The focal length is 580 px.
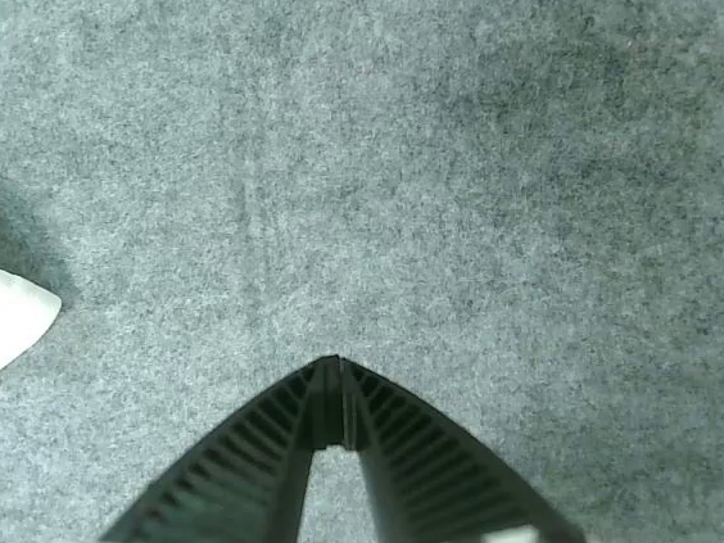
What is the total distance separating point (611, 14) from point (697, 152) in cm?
6.0

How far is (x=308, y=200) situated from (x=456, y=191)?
5.8 centimetres

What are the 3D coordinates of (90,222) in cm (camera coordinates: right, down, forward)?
(-10.9, -2.0, 23.7)

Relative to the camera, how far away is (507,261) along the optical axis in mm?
227

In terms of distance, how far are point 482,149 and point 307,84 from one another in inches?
2.78

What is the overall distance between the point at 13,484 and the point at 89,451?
0.041m

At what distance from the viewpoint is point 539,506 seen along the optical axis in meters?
0.081

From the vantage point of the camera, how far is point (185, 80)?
22.3 centimetres

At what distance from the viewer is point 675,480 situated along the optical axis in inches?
9.35

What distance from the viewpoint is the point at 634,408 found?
0.234m

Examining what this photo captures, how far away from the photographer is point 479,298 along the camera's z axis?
0.231 meters

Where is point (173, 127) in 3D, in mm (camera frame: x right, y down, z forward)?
(-73, -56, 227)

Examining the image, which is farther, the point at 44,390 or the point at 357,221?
the point at 44,390

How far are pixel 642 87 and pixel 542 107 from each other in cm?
3.6

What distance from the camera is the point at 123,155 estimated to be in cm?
23.1

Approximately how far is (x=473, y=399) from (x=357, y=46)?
14.6cm

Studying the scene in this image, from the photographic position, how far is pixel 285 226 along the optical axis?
0.758 ft

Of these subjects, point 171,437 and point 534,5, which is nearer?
point 534,5

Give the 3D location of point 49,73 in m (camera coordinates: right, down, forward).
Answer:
(-0.120, -0.076, 0.227)

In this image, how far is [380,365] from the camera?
0.781ft

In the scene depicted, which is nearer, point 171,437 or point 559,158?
point 559,158
